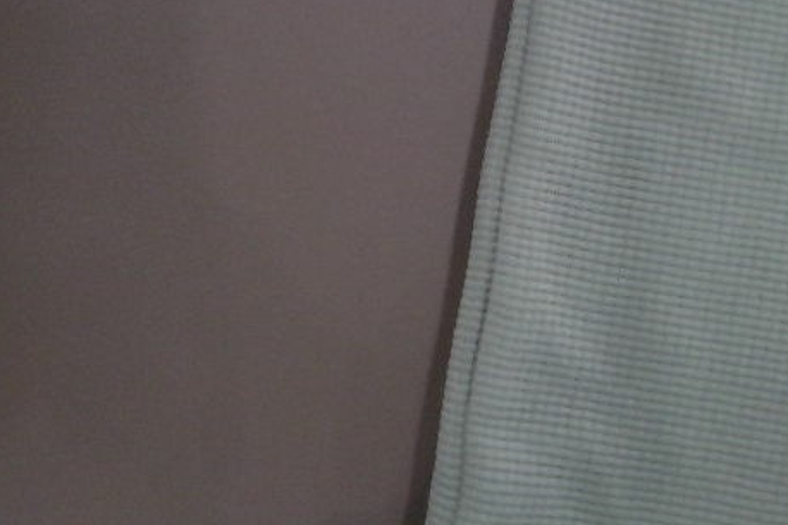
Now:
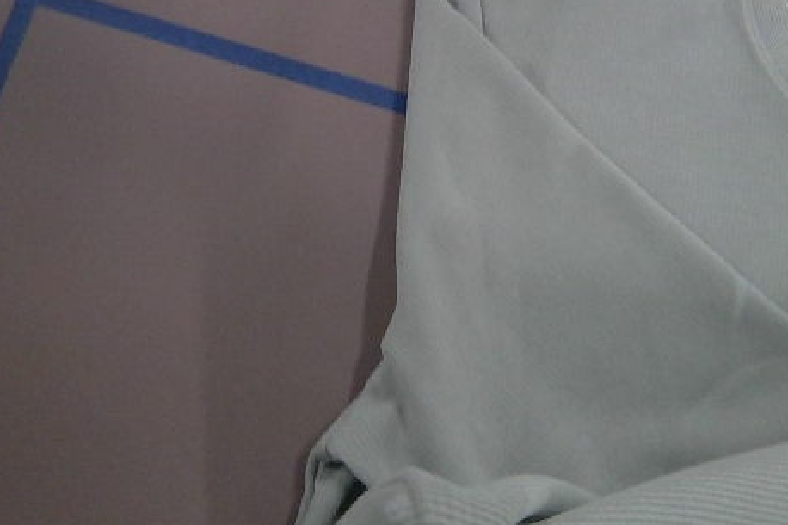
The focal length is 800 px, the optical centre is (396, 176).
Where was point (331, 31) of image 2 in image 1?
out of view
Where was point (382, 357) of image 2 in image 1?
out of view
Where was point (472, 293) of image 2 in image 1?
out of view
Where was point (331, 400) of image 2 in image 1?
out of view
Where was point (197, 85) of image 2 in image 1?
out of view
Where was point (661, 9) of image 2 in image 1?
out of view
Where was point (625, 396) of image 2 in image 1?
out of view
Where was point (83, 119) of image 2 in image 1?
out of view
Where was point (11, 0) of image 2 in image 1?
out of view
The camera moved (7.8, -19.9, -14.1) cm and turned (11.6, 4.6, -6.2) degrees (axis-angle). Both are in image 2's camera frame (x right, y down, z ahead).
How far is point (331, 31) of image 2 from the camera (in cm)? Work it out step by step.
In image 1: out of view, so can't triangulate
Depth ≈ 37.0 cm
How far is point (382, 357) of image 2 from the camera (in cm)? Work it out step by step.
In image 1: out of view, so can't triangulate
Depth ≈ 33.9 cm
